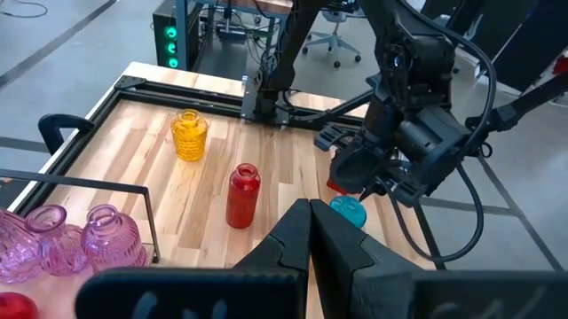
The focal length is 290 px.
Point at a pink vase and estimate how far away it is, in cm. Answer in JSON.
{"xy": [111, 243], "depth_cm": 32.6}
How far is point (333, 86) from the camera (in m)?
2.85
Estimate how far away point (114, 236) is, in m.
0.33
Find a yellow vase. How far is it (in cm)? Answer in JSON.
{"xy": [188, 124], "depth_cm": 57.4}
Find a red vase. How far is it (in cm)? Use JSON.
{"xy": [245, 177], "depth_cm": 45.7}
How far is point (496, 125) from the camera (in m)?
0.77
